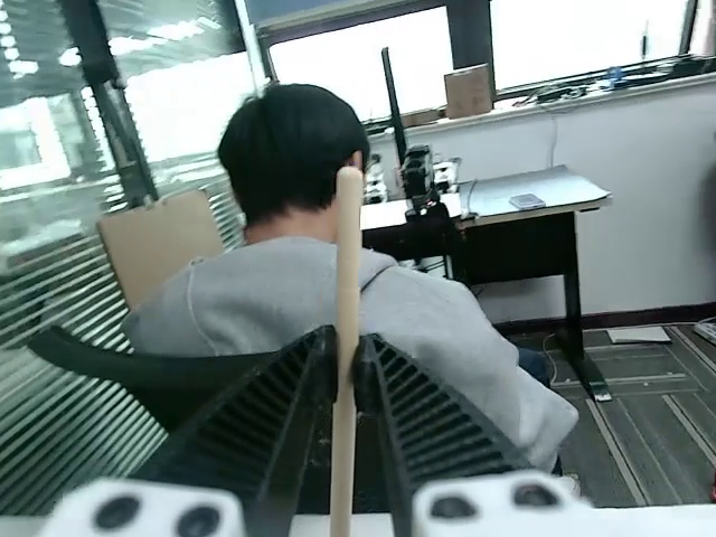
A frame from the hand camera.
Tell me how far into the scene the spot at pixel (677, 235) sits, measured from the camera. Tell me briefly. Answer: The z-distance from the camera to the spot at pixel (677, 235) is 195.5 centimetres.
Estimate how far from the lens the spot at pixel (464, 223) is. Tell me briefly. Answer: The spot at pixel (464, 223) lies at roughly 155.5 centimetres from the camera.
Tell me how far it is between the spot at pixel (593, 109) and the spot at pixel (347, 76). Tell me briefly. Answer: The distance from the spot at pixel (593, 109) to the spot at pixel (347, 76) is 98.8 centimetres.
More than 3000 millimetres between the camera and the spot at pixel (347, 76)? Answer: no
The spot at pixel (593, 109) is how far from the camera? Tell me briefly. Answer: In camera coordinates, the spot at pixel (593, 109) has a depth of 187.6 centimetres.
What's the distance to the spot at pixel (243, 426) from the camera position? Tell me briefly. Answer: Measured from the camera, the spot at pixel (243, 426) is 9.6 centimetres away.
